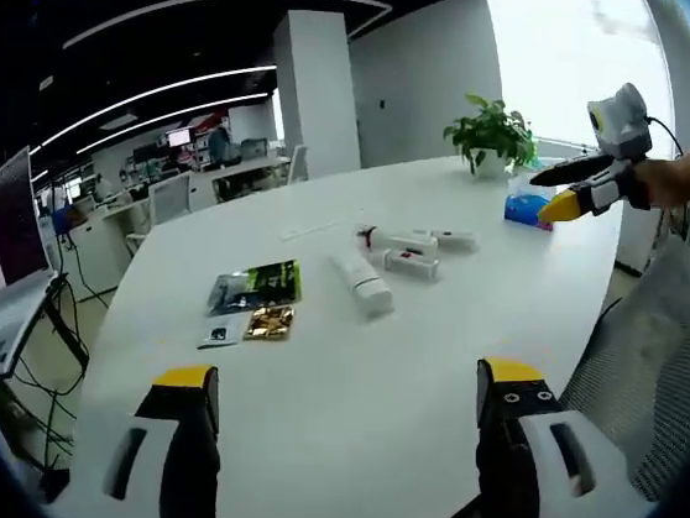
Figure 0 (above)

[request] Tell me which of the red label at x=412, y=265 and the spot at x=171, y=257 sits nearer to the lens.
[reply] red label at x=412, y=265
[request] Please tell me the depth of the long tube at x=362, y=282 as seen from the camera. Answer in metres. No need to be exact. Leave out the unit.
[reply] 0.36
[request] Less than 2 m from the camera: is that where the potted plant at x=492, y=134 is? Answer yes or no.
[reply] Yes.
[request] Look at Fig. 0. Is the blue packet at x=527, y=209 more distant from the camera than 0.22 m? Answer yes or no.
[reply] Yes.
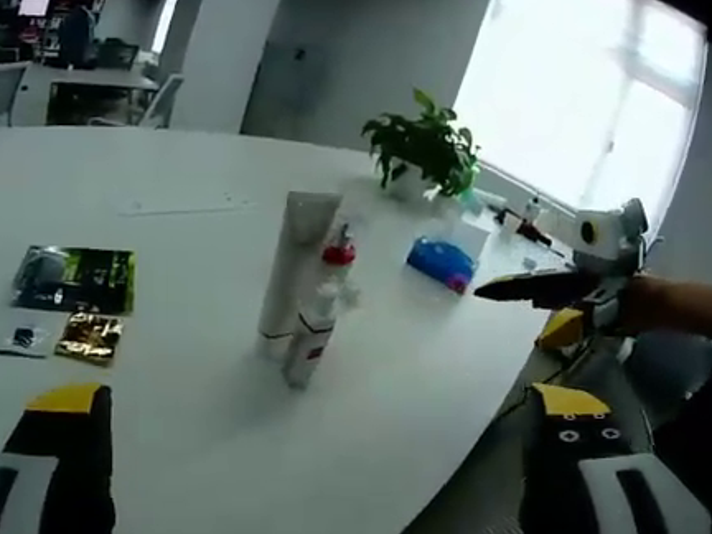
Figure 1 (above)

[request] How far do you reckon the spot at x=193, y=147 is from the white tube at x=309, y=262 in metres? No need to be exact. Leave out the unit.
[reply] 0.79
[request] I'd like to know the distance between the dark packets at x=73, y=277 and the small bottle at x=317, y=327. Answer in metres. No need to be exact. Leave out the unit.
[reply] 0.30
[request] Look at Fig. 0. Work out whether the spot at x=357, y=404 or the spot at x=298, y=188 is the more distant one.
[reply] spot at x=298, y=188
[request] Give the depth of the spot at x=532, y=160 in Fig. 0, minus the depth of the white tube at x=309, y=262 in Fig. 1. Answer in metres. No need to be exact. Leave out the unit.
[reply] 0.52
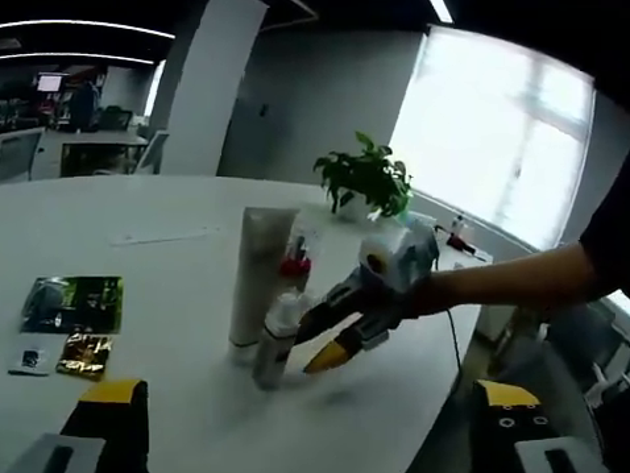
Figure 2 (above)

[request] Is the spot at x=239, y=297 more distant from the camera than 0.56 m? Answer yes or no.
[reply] No.
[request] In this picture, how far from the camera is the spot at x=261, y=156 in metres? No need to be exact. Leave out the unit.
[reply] 3.50
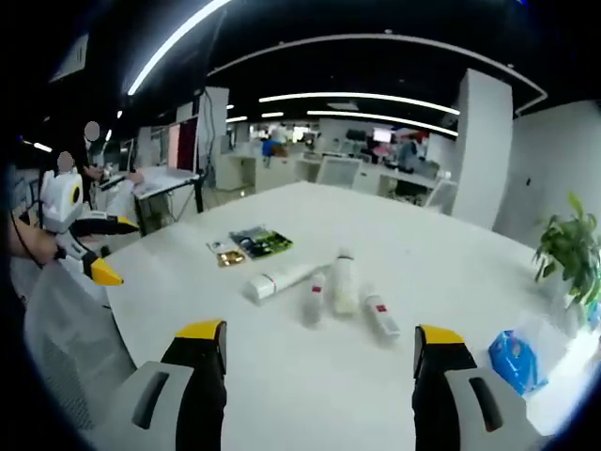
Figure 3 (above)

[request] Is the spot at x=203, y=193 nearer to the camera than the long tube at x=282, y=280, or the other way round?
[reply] long tube at x=282, y=280
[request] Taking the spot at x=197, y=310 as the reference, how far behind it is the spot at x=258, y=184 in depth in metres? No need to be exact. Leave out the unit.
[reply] 2.87
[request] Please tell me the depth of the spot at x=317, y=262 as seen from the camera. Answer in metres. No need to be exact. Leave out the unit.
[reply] 0.45
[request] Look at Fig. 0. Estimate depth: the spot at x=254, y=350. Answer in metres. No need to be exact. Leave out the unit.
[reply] 0.30
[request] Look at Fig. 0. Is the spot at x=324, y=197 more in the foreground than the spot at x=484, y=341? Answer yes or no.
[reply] No.
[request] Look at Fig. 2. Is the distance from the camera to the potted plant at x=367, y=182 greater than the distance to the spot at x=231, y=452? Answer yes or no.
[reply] Yes.
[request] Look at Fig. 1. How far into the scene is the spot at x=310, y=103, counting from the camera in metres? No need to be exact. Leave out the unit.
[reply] 3.21
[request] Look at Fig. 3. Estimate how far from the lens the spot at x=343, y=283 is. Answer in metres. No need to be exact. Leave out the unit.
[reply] 0.33
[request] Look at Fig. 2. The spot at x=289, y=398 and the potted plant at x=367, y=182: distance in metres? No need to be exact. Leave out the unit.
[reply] 0.88
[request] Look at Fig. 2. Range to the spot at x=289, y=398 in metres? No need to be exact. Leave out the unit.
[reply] 0.27
